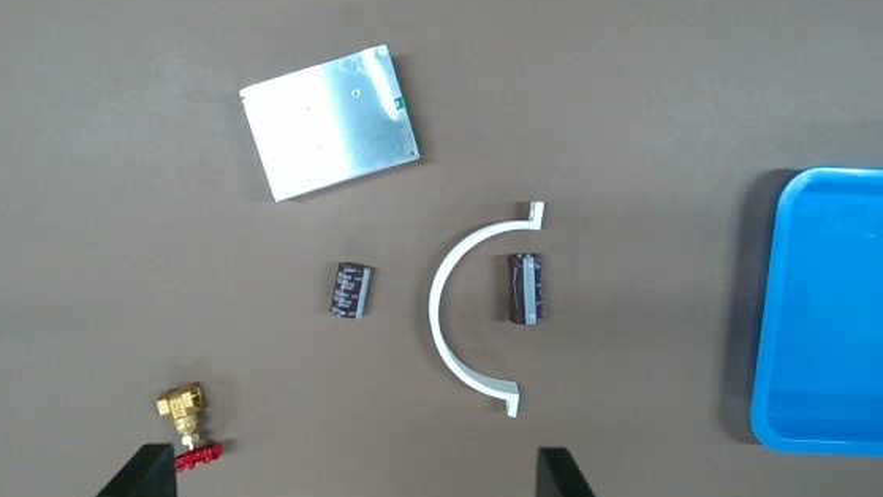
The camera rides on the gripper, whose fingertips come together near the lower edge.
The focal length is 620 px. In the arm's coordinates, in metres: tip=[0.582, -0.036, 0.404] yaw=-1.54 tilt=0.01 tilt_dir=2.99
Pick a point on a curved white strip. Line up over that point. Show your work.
Curved white strip: at (500, 388)
Where the gripper would land: (384, 271)
Error right in the image ≈ 0.105 m
Error up in the image ≈ -0.109 m
Image right, in the arm's axes = (cos(yaw), sin(yaw)) = (cos(-1.54), sin(-1.54)) = (0.031, -1.000)
Image up, in the arm's axes = (-sin(yaw), cos(yaw)) = (1.000, 0.031)
Move = error right × image right + error up × image up = 0.105 × (0.031, -1.000) + (-0.109) × (1.000, 0.031) = (-0.106, -0.108) m
Goal = tip + move = (0.582, -0.036) + (-0.106, -0.108) = (0.476, -0.144) m
Distance to move = √((-0.106)² + (-0.108)²) = 0.151 m
Already lined up (within 0.02 m)? 0.151 ≥ 0.02, so no
